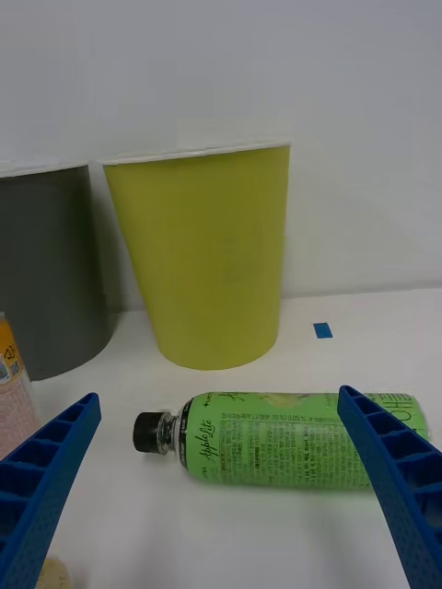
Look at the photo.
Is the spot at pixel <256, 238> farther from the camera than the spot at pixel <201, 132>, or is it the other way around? The spot at pixel <201, 132> sits farther back.
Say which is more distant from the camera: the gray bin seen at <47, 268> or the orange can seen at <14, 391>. The gray bin is deeper.
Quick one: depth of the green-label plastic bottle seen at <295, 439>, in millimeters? Roughly 237 mm from the viewpoint.
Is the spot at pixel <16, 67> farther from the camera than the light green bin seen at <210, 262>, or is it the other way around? The spot at pixel <16, 67> is more distant.
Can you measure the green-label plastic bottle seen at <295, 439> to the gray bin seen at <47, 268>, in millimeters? They're about 299 mm apart.
